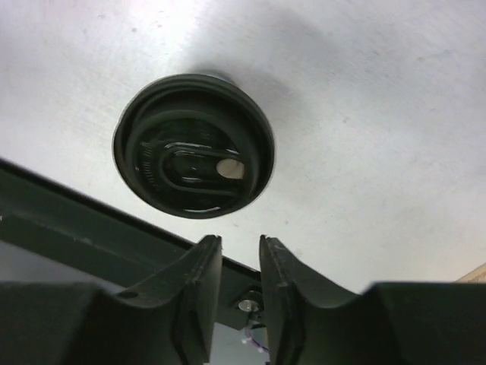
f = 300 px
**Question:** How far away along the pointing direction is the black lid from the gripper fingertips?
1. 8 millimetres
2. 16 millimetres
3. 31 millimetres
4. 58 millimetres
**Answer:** 3

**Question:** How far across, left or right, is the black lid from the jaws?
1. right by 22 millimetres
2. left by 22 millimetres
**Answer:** 2

